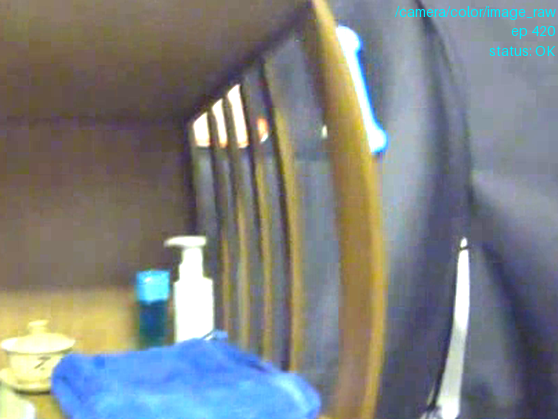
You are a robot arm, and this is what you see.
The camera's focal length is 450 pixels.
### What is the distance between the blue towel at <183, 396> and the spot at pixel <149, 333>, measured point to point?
22.4 centimetres

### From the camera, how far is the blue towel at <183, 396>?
27.7 centimetres

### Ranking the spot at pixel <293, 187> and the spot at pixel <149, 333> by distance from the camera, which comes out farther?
The spot at pixel <149, 333>

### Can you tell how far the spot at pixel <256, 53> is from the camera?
42.0 centimetres

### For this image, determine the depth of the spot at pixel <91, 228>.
53.4 centimetres

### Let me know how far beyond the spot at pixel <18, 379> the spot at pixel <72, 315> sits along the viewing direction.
13.8 centimetres

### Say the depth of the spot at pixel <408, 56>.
97.6 centimetres

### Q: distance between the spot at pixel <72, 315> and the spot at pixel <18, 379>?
14.5 centimetres

